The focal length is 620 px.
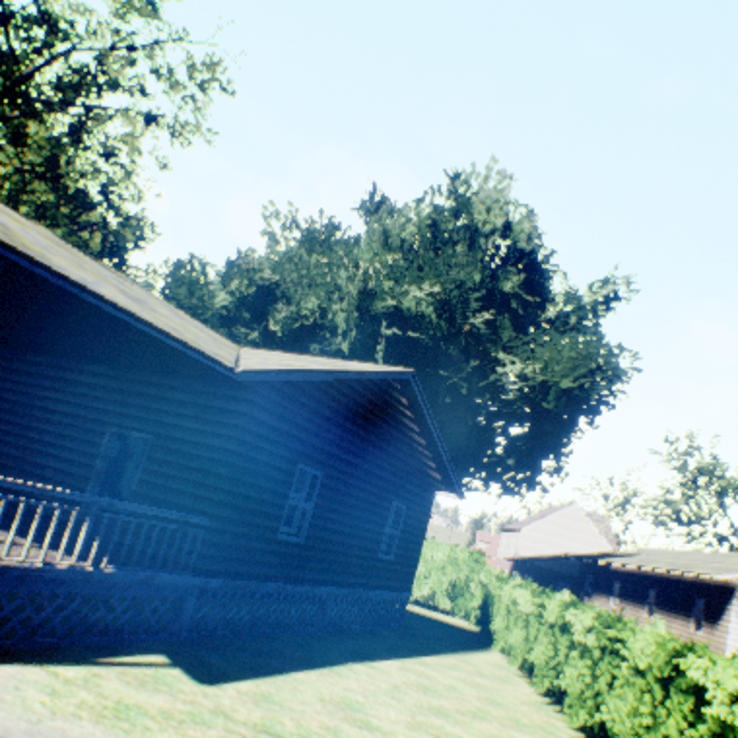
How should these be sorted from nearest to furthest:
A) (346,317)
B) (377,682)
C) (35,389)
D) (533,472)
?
1. (377,682)
2. (35,389)
3. (346,317)
4. (533,472)

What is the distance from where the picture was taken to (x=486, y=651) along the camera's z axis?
18.5m

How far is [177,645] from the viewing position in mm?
9930

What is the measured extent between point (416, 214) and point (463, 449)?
17.1 m

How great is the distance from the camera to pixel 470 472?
4057cm

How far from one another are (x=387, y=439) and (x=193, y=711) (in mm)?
9716

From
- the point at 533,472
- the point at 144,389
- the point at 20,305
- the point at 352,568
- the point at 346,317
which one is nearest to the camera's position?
the point at 20,305

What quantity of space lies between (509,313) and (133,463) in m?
29.0

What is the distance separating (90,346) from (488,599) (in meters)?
16.3

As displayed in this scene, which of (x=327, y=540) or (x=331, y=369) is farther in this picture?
(x=327, y=540)

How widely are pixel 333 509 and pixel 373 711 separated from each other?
18.2 ft

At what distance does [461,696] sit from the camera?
1165 cm

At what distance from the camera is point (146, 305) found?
10639 millimetres

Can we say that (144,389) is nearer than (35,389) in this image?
Yes

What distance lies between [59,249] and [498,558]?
71.7m

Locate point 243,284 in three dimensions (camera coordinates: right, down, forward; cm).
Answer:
(-738, -484, 3724)

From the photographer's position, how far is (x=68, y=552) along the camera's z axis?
1003cm

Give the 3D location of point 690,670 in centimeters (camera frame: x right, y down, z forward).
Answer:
(394, 372, 733)

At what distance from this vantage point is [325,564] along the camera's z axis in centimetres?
1419

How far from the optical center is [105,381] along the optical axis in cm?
1301

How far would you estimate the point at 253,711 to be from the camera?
25.4 ft

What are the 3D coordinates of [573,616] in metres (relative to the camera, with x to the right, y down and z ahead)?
(4.11, 4.99, 12.08)

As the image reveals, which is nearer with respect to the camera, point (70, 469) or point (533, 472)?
point (70, 469)
